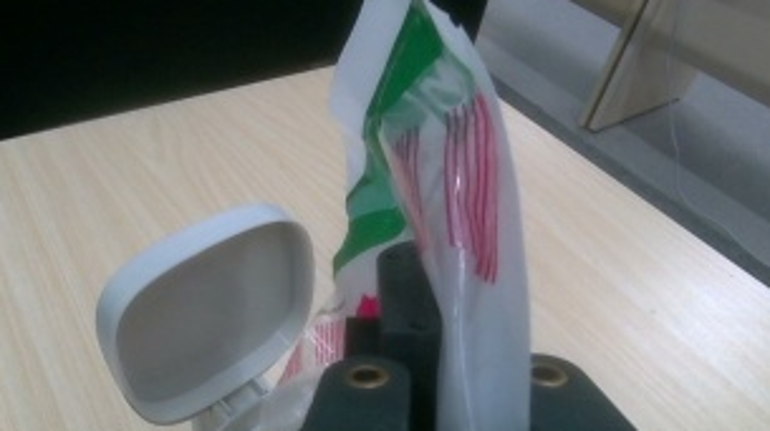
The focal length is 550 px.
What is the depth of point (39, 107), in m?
0.695
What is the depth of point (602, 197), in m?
0.506
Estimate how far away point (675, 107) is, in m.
2.085
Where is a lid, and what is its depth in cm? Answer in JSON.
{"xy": [205, 303], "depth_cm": 17.5}
